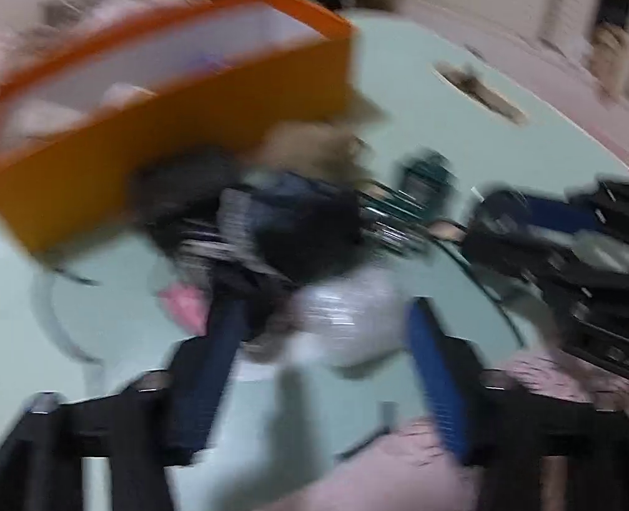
Prompt: Tell me if the open orange cardboard box at pixel <174, 140> is beyond 400mm from the camera. Write 1 for yes and 0 for no.
Response: 0

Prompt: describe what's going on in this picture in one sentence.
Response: a blurry view from above an open black and blue gripper shows a pale green table with a pile of dark and clear plastic-looking items, an orange open-topped box and another black device at the right.

Prompt: What's the depth to pixel <426, 489>?
Response: 115mm.

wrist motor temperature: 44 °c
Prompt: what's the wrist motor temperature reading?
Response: 44 °c

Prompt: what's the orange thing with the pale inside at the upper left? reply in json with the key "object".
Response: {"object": "open box"}

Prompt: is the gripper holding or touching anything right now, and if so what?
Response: it doesn't look like it's gripping anything, though its open jaws are close to a clear, crinkly plastic item.

Prompt: So how far away from us is pixel <252, 303> in this picture?
Response: 142mm.

